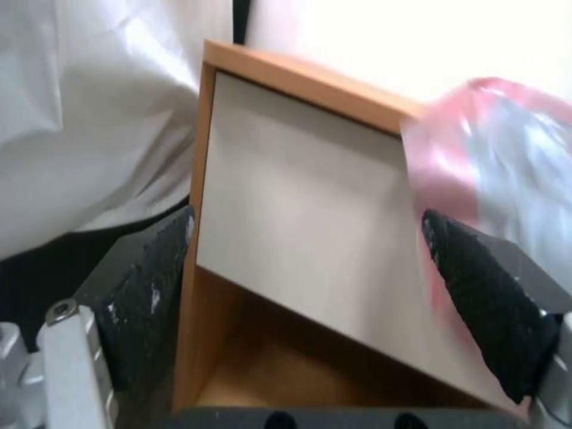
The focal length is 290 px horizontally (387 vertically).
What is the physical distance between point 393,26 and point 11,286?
542mm

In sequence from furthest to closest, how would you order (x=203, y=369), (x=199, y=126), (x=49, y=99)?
(x=203, y=369) > (x=199, y=126) > (x=49, y=99)

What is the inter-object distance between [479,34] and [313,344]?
479mm

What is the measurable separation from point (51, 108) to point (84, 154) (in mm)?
39

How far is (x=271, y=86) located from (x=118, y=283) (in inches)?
6.50

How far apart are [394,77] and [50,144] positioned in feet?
1.58

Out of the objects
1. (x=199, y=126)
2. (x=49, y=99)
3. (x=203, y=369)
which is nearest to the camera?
(x=49, y=99)

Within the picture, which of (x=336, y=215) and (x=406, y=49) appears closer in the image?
(x=336, y=215)

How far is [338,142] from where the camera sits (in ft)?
0.73

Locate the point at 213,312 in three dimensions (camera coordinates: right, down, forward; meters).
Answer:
(-0.098, 0.101, 0.392)

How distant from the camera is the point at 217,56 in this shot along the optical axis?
221 mm

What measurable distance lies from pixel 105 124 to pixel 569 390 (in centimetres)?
30.3

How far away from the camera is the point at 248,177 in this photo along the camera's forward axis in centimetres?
25.3

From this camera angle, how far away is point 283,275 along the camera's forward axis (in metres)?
0.27

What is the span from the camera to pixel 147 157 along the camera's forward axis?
0.987 ft

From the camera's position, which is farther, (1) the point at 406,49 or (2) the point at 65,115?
(1) the point at 406,49

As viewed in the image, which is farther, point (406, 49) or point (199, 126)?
point (406, 49)

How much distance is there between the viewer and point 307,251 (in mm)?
255

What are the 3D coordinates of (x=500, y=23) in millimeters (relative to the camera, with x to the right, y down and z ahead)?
(329, -219, 439)

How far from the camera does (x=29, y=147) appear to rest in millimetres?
192

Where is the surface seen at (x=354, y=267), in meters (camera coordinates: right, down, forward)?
(0.058, 0.035, 0.247)

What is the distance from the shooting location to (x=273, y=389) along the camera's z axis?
455 millimetres

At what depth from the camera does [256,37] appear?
0.54 metres
